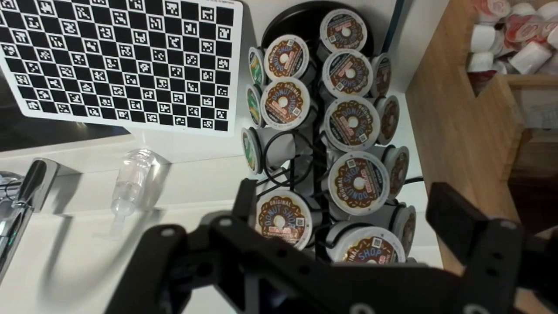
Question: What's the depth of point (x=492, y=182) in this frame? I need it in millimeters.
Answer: The depth is 284 millimeters.

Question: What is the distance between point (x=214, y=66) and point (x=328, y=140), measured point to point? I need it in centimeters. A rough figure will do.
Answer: approx 22 centimeters

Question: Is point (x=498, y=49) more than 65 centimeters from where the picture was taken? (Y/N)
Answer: N

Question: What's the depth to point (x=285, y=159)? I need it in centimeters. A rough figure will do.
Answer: I'd say 30 centimeters.

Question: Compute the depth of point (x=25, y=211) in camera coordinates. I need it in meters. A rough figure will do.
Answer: Its depth is about 0.68 meters.

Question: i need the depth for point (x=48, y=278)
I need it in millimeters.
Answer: Its depth is about 694 millimeters.

